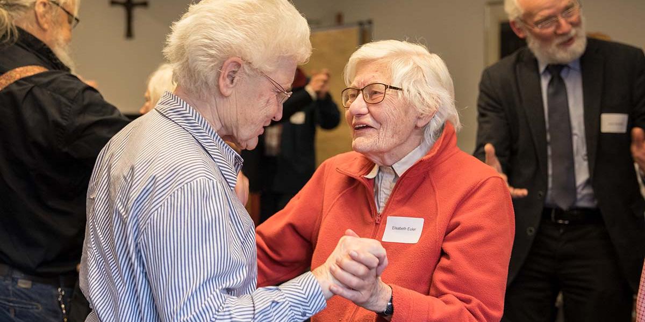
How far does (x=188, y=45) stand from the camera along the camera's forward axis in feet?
4.69

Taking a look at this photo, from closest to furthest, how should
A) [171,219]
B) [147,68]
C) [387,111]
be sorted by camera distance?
[171,219] → [387,111] → [147,68]

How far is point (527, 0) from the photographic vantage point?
3.01 meters

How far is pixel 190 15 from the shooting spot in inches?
57.8

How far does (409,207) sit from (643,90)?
1537 millimetres

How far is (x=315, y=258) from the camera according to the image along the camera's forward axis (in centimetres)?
207

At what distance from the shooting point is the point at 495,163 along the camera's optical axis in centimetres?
272

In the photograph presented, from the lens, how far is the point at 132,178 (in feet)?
4.24

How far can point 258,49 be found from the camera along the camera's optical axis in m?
1.43

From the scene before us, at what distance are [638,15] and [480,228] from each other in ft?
14.1

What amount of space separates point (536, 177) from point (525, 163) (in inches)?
3.2

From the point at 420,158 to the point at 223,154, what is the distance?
2.69ft

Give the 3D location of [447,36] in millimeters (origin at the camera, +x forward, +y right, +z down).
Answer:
(6363, 1229, -1224)

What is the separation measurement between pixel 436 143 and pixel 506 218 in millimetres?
312

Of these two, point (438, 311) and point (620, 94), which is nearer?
point (438, 311)

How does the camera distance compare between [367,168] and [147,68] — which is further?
[147,68]

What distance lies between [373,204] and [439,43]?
4687 mm

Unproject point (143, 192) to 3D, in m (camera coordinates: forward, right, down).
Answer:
(1.25, -0.35, 0.06)

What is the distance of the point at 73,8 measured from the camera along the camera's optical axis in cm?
251

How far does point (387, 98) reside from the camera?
2008 mm

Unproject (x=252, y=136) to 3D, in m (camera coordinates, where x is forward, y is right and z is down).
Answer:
(1.55, -0.17, -0.06)

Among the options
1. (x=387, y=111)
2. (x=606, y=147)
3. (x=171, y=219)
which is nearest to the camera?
(x=171, y=219)
